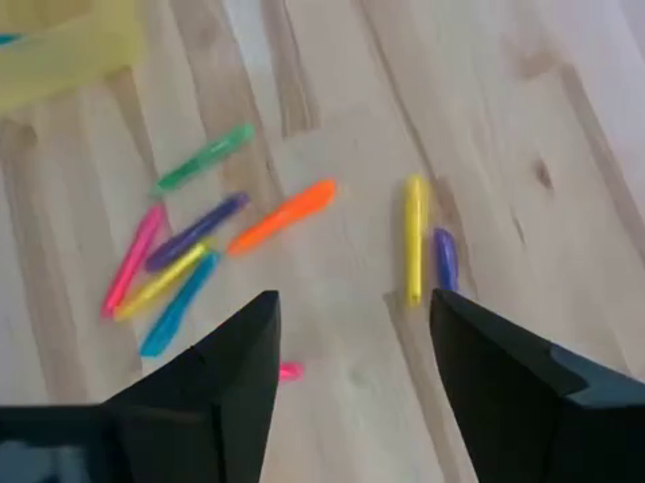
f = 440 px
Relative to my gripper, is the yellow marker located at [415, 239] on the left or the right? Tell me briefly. Pretty sure it's right.
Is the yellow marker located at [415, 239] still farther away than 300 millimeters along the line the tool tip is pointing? No.
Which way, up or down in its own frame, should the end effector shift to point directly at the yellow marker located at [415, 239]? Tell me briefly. It's down.
